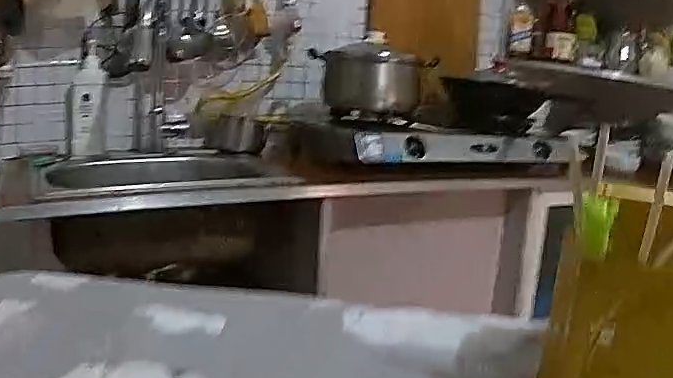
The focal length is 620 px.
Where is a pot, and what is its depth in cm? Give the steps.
Position in the image: (371, 80)
Opposite edges: (324, 74), (419, 74)
Size in the image = 419 - 324 = 95 px
Actual size: about 22.8 cm
Distance from the camera = focal length * actual size / size in the image = 620 * 22.8 / 95 = 148.8 cm
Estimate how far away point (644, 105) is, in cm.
210.1
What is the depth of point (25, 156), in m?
1.328
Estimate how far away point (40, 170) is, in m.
1.190
